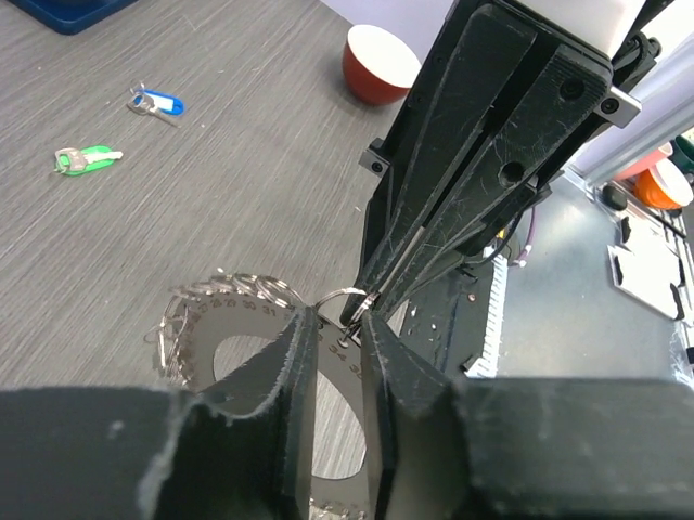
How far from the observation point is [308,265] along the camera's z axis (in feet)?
1.430

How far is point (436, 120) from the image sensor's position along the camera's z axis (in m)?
0.154

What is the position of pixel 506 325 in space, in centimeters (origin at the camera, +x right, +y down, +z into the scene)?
(19.7, 7.8, 52.6)

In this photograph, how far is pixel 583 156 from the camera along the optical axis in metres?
0.775

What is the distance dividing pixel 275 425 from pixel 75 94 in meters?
0.473

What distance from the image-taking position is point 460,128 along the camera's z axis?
15.3cm

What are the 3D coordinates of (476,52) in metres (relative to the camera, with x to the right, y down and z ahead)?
(0.044, -0.072, 0.144)

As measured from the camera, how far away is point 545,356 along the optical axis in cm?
53.3

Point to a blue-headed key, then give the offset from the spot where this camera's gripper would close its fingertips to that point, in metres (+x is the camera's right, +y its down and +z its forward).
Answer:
(157, 103), offset (-0.194, -0.183, 0.289)

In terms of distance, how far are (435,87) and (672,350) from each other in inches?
29.14

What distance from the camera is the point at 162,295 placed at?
0.355m

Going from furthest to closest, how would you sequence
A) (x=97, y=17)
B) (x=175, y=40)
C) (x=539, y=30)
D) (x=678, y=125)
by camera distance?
(x=678, y=125) > (x=175, y=40) > (x=97, y=17) > (x=539, y=30)

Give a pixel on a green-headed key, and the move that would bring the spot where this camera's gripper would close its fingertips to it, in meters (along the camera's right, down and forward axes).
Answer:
[85, 159], offset (-0.229, -0.109, 0.223)

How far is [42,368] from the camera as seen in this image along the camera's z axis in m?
0.294

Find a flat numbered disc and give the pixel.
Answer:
[217, 325]

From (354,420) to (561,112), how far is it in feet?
1.029

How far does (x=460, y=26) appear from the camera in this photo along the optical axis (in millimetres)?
149

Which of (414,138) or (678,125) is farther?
(678,125)

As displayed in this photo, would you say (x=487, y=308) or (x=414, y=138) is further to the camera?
(x=487, y=308)

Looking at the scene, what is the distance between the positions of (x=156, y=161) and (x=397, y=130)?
298 mm
